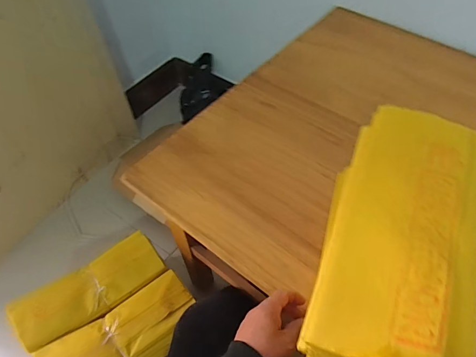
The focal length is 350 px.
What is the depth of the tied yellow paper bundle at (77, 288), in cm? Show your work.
Edge pixels: (13, 332), (157, 251)
Physical size ≈ 34.8 cm
Apparent size = √((157 − 13)² + (332 − 251)²) = 165 px
Depth = focal length × physical size / apparent size = 350 × 34.8 / 165 = 73.8 cm
